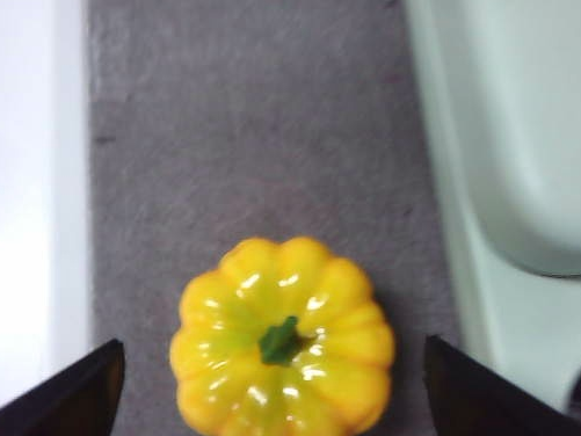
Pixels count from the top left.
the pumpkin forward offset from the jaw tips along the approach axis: 0.04 meters
